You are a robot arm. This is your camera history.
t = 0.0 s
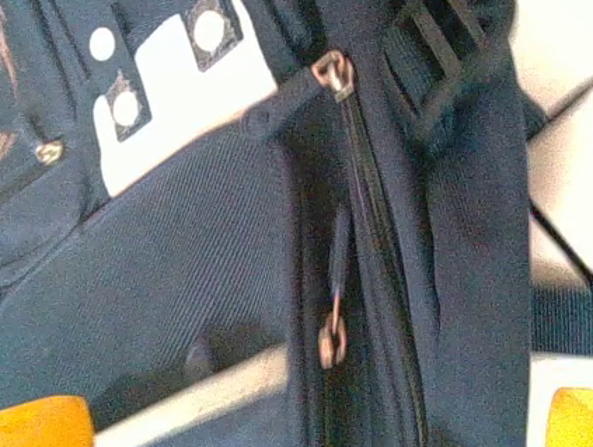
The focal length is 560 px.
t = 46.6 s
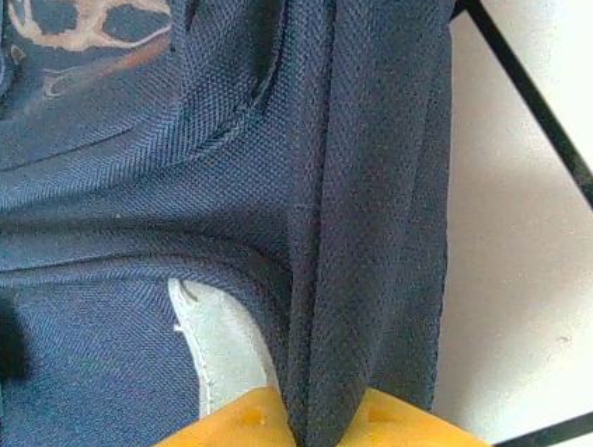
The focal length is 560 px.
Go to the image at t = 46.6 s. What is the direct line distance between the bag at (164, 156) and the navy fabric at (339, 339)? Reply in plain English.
About 63 millimetres, straight-line.
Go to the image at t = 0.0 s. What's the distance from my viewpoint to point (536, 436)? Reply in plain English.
About 186 millimetres.
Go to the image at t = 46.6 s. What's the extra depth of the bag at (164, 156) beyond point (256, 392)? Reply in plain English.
by 32 millimetres
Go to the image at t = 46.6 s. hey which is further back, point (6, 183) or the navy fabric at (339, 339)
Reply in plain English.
Point (6, 183) is more distant.
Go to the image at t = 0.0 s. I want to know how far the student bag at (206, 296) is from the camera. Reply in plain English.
About 239 millimetres from the camera.
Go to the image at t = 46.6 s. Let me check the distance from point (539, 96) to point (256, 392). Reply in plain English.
Just about 92 millimetres.
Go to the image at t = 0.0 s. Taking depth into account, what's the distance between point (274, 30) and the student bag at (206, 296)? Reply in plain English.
116 millimetres or so.
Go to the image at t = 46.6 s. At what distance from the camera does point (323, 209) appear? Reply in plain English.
It's 79 millimetres away.
